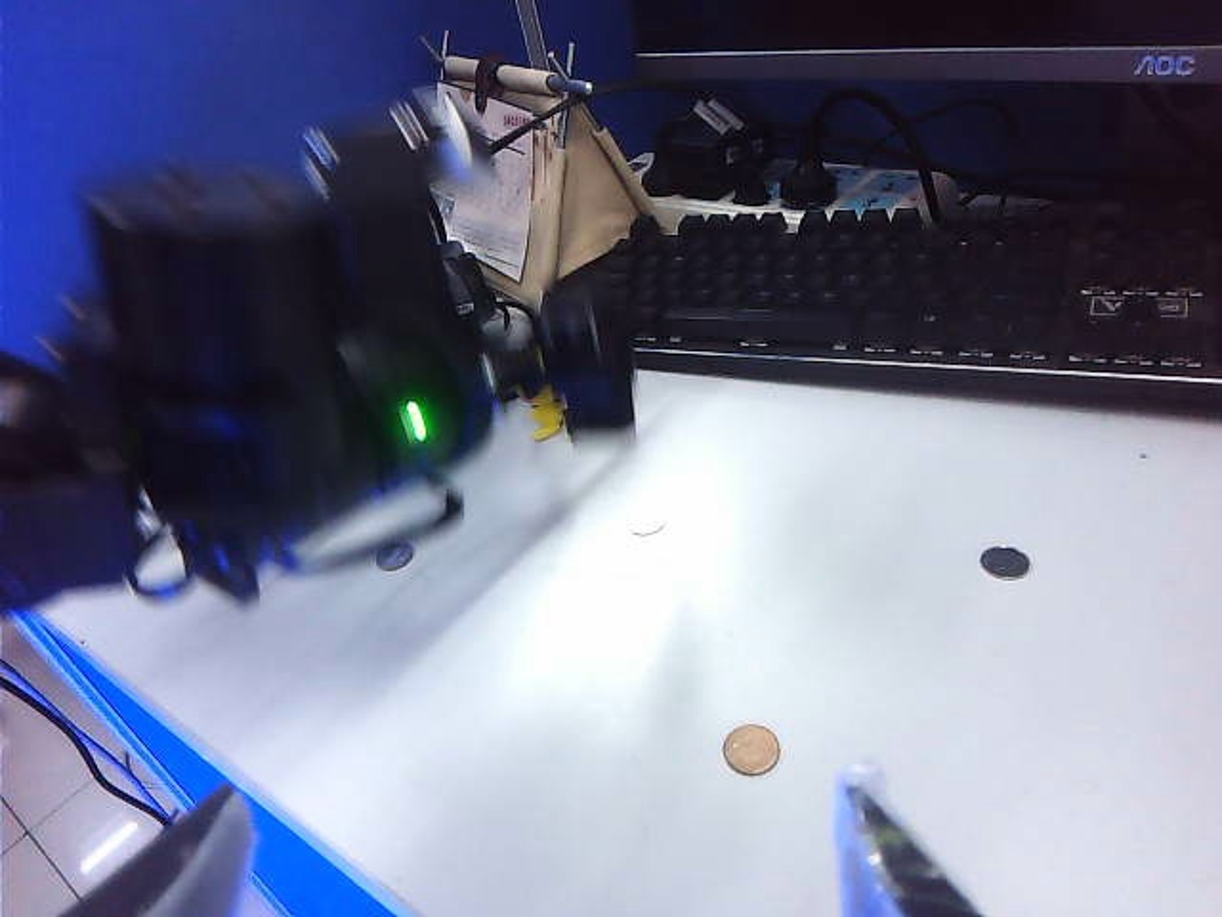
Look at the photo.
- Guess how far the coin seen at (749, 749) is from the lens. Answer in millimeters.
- I'd say 318 mm.
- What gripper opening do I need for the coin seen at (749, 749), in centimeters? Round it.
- That'd be about 2 cm.
